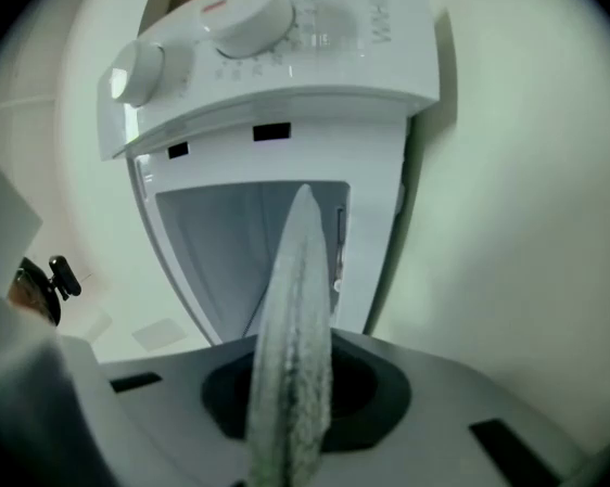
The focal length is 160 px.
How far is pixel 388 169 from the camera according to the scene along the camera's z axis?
89mm

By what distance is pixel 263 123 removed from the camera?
0.084 meters

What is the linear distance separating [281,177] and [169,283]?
7.84 inches

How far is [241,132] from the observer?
0.294ft

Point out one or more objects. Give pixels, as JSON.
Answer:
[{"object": "plate", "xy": [291, 340]}]

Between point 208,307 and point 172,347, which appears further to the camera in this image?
point 172,347

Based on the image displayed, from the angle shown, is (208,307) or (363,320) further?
(208,307)

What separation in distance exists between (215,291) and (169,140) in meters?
0.204

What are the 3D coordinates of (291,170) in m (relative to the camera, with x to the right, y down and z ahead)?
(-0.009, -0.047, 0.100)

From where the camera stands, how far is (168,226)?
142mm

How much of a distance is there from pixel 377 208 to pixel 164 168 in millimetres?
174

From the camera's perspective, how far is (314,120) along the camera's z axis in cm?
8.0

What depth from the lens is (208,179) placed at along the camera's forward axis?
111 mm

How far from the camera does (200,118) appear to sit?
0.226ft

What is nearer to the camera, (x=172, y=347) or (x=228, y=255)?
(x=228, y=255)

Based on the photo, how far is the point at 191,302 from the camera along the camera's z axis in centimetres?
19.2

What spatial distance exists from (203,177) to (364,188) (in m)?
0.117

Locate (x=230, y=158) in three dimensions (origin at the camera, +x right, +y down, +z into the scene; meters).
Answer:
(-0.051, -0.059, 0.101)
